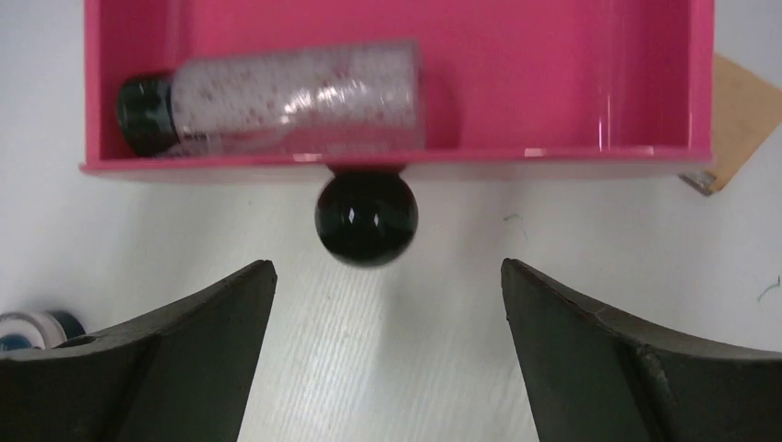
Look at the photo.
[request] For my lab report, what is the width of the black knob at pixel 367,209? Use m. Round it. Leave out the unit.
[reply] 0.03
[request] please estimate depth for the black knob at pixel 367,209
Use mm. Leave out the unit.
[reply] 109
